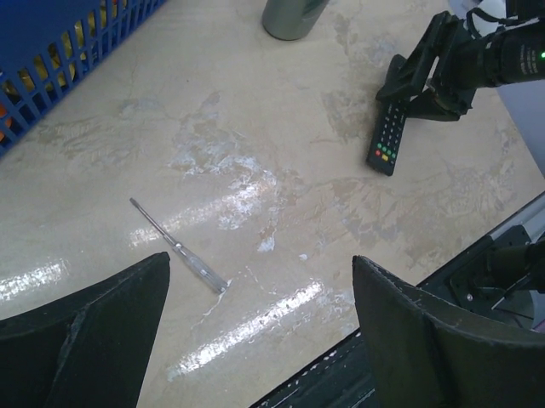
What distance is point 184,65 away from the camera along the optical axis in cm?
40.2

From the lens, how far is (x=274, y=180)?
16.07 inches

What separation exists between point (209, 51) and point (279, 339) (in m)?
0.359

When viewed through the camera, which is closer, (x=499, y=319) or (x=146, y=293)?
(x=146, y=293)

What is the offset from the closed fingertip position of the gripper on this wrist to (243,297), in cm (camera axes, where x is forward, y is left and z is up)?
(21.3, 2.9, -7.5)

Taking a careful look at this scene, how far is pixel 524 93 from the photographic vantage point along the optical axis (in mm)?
619

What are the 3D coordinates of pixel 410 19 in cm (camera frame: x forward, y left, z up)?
(58.1, -23.5, 33.1)

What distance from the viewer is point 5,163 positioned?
0.310m

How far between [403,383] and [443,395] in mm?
22

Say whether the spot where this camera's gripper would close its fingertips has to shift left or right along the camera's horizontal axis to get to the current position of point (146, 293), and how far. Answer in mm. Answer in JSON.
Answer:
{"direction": "left", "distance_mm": 39}

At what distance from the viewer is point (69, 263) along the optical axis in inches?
12.18

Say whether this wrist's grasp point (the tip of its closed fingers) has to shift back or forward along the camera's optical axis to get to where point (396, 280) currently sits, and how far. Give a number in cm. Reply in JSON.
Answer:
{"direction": "back", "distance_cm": 3.7}

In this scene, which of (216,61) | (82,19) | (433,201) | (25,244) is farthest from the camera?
(433,201)

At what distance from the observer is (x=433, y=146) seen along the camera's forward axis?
1.721 feet

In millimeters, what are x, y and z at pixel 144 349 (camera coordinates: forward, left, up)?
(118, 48, -51)

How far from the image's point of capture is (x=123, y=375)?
10.2cm

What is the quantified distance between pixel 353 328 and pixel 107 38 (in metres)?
0.421

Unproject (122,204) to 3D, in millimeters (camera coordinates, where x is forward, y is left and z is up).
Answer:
(339, 160, 2)

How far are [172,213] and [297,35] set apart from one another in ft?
0.987

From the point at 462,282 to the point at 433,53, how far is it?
308 millimetres

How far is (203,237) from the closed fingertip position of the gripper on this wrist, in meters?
0.225

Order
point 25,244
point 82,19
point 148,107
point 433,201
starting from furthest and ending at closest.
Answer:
point 433,201 → point 148,107 → point 25,244 → point 82,19

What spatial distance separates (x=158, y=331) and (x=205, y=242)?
99 mm

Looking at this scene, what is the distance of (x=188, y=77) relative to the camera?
1.311 ft

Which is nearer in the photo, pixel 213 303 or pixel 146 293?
pixel 146 293

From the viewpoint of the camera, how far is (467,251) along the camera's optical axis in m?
0.498

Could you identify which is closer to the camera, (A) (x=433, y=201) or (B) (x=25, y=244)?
(B) (x=25, y=244)
